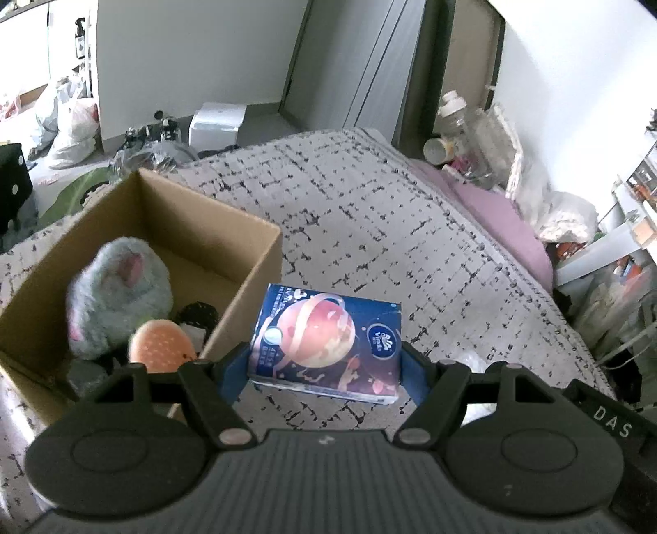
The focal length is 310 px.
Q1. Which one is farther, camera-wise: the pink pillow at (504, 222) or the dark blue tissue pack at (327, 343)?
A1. The pink pillow is the farther one.

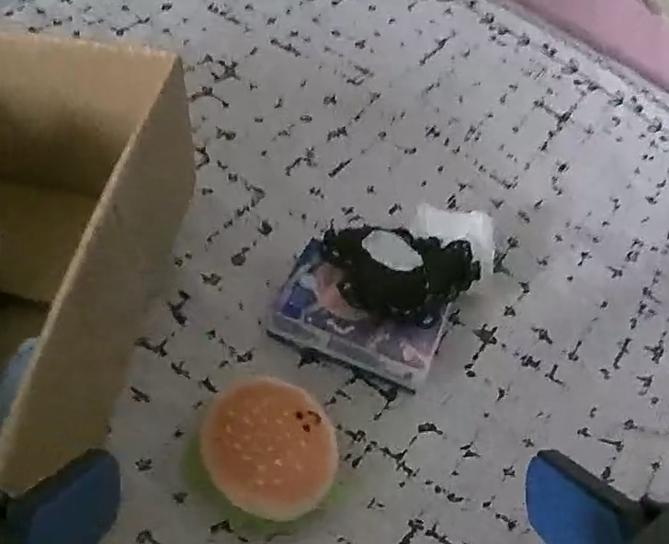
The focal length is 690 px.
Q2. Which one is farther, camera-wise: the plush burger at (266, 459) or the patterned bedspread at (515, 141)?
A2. The patterned bedspread is the farther one.

